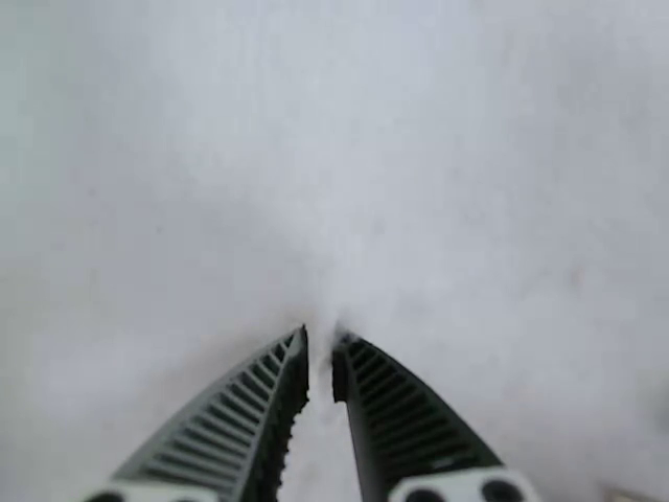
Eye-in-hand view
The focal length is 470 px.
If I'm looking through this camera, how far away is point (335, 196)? 13.7 centimetres
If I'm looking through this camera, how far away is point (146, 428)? 13.9 centimetres
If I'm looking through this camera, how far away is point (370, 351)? 11.9 centimetres
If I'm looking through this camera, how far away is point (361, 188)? 13.7 centimetres
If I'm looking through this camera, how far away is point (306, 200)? 13.7 centimetres
